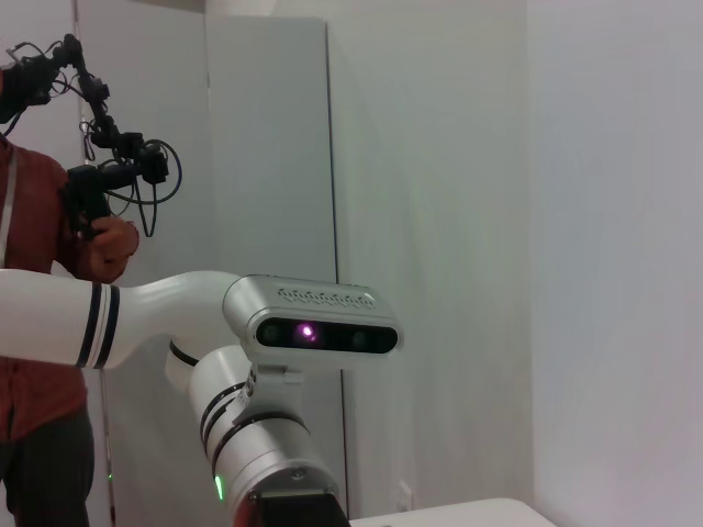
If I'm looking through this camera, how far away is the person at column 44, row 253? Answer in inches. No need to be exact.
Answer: 50 in from the camera.
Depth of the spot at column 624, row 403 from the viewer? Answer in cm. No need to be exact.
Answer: I'd estimate 68 cm.
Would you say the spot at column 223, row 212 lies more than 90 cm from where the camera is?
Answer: Yes
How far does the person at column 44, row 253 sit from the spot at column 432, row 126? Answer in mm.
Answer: Roughly 836 mm in a straight line.
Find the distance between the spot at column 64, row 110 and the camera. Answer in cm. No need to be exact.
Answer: I'd estimate 188 cm.
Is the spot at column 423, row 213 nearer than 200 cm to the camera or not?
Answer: Yes
